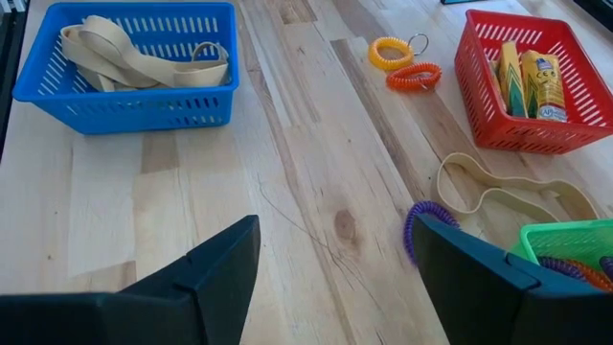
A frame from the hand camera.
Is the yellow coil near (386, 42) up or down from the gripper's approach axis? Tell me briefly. You'd move up.
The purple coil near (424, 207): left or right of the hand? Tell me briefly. The purple coil near (424, 207) lies to the gripper's right.
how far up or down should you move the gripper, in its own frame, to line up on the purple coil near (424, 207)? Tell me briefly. You'd move 0.061 m down.
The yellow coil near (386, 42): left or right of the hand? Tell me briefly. The yellow coil near (386, 42) lies to the gripper's right.
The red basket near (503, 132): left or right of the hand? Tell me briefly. The red basket near (503, 132) lies to the gripper's right.
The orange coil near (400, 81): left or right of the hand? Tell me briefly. The orange coil near (400, 81) lies to the gripper's right.
